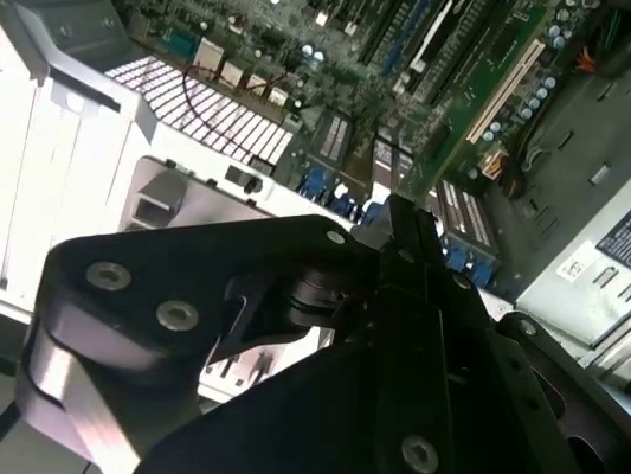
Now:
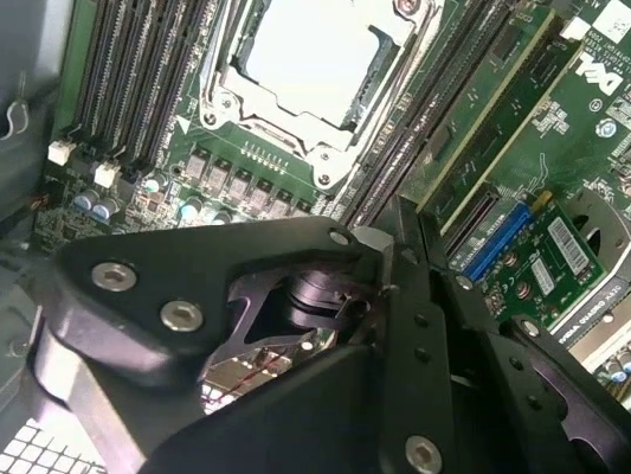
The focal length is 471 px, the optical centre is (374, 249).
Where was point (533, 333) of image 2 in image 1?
on the gripper
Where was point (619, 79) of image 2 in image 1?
out of view
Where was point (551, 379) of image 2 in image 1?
on the gripper
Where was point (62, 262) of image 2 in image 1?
on the gripper
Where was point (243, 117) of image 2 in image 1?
out of view
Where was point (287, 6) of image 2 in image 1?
out of view
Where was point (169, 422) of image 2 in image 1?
on the gripper
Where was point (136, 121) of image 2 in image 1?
out of view
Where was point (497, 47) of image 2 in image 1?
out of view
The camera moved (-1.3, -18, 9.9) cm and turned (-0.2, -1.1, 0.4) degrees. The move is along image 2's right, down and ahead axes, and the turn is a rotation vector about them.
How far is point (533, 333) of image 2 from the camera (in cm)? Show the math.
Same point in image 1: it moves with the camera, so can't triangulate
Depth ≈ 12.3 cm
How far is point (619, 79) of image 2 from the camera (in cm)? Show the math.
Same point in image 1: out of view, so can't triangulate
Depth ≈ 18.8 cm
